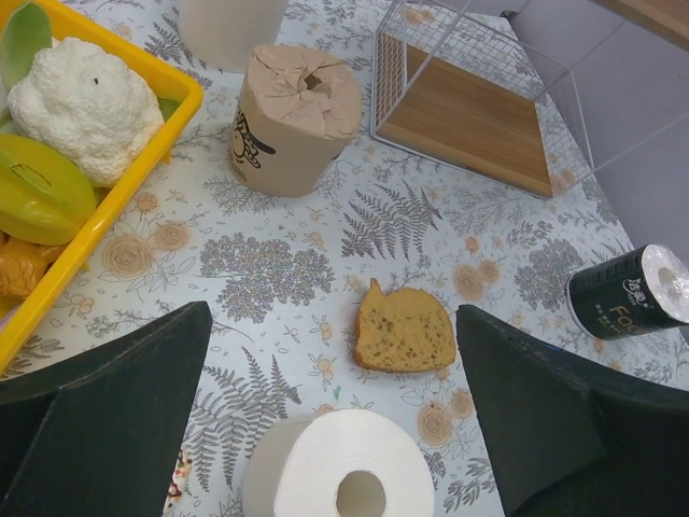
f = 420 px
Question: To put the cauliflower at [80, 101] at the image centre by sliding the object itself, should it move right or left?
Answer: Right

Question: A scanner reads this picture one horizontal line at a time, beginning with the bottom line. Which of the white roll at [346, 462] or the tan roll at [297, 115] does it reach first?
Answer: The white roll

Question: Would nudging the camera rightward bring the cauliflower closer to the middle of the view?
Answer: No

